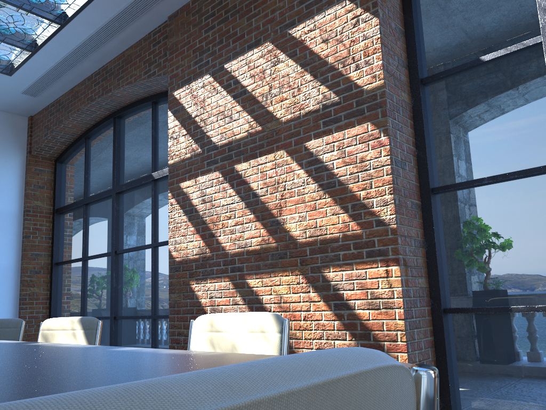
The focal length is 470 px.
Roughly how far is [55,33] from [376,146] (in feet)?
13.4

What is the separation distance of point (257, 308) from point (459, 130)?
1.99 m

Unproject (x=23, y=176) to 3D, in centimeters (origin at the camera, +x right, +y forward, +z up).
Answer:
(-384, 727, 72)

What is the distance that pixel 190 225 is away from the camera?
14.5ft

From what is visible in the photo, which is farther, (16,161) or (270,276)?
(16,161)

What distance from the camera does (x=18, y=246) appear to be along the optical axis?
707 cm

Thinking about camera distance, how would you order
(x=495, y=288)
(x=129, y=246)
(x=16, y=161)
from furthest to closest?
(x=16, y=161), (x=129, y=246), (x=495, y=288)

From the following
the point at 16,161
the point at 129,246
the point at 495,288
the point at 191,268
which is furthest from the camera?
the point at 16,161

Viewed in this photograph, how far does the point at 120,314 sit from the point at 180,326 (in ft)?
6.35

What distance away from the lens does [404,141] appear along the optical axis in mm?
3267

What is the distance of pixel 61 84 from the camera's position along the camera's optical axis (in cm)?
642

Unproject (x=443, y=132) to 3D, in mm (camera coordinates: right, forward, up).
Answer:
(1208, 3351, 650)

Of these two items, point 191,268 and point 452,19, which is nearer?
point 452,19

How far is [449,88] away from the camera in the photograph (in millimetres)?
3354

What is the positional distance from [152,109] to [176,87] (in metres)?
1.19

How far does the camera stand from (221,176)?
13.7ft

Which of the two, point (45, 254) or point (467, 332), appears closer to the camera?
point (467, 332)

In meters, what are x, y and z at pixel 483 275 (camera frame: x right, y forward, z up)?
(1.37, 3.07, -0.33)

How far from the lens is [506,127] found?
3069 mm

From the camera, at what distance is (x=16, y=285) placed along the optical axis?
698cm

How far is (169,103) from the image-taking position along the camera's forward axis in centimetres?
484

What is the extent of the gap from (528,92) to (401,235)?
1.21 metres

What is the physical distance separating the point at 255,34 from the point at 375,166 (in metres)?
1.76
